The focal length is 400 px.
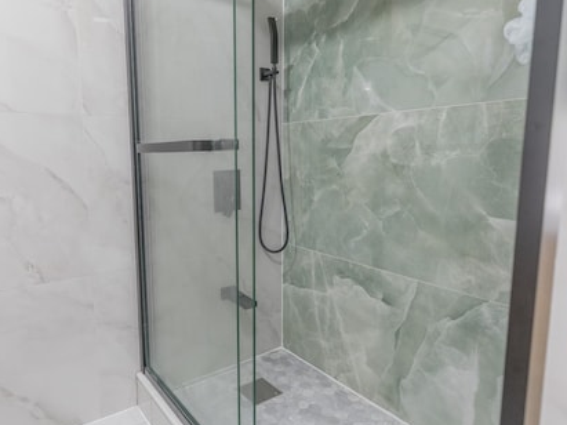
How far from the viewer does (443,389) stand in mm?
1432

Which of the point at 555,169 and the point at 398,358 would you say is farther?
the point at 398,358

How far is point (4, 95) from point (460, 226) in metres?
1.51

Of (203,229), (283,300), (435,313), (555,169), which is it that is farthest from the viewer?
(283,300)

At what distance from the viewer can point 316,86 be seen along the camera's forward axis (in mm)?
1720

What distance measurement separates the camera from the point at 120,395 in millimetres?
1535

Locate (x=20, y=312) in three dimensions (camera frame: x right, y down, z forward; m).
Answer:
(-0.90, 0.34, 1.25)

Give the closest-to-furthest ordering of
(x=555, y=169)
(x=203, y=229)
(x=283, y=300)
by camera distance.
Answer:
(x=555, y=169) → (x=203, y=229) → (x=283, y=300)

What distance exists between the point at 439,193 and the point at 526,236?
937mm

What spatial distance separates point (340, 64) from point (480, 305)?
3.31ft

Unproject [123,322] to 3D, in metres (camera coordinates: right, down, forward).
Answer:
(-0.64, 0.43, 1.51)

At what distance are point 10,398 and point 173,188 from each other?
91 cm

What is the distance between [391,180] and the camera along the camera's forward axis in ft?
4.95

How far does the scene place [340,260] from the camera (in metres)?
1.72

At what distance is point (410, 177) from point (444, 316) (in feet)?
1.58

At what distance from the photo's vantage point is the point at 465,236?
1331 millimetres

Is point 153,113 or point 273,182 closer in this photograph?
point 153,113

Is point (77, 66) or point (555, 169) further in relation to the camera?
point (77, 66)

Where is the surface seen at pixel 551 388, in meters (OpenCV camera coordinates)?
(0.29, 0.19, 0.48)

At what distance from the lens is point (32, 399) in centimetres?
131

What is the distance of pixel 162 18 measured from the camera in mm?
1258

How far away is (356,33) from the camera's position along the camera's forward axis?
1.55 meters

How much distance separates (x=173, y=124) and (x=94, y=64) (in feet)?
1.32
